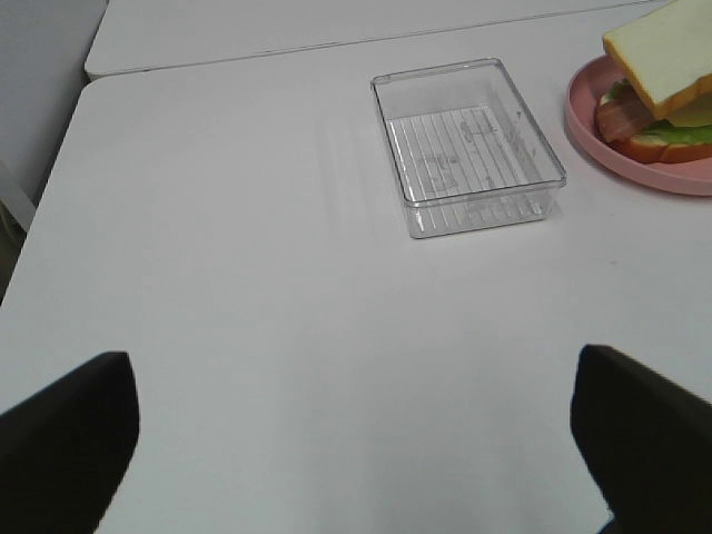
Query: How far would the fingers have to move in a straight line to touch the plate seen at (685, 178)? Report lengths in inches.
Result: 17.7
